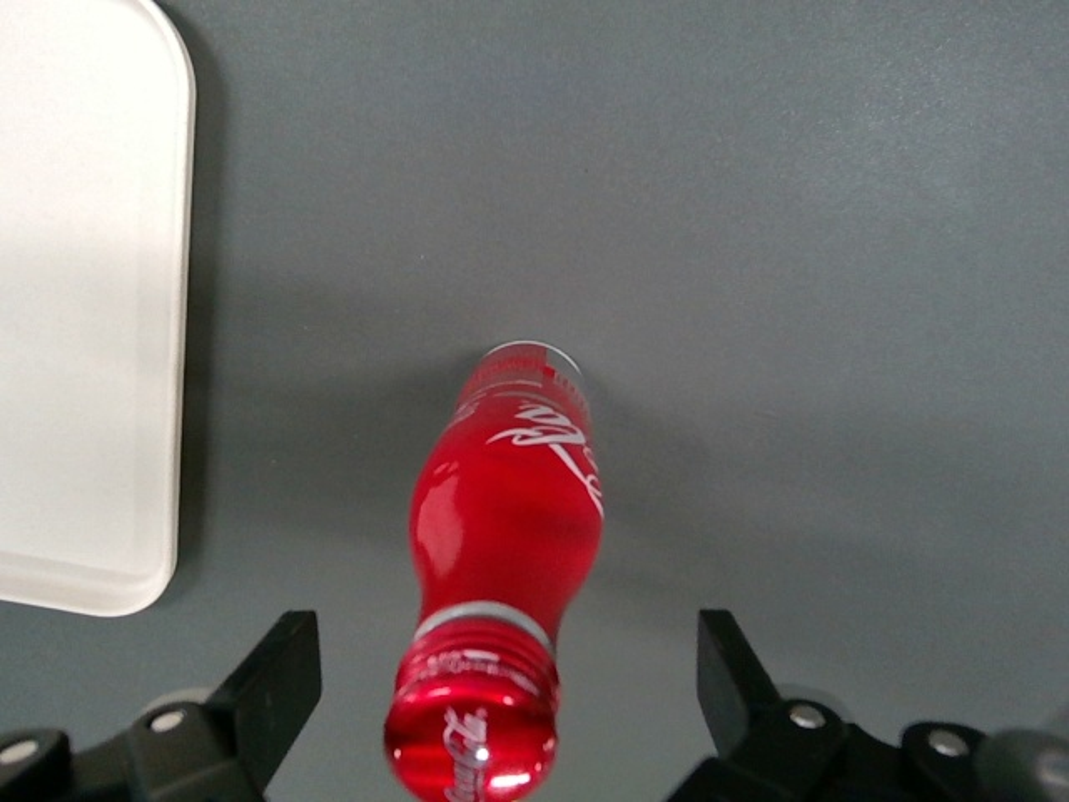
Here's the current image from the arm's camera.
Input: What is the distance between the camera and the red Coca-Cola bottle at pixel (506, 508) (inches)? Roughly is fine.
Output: 6 inches
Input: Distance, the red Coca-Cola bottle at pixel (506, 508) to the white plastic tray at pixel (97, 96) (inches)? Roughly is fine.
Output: 9 inches
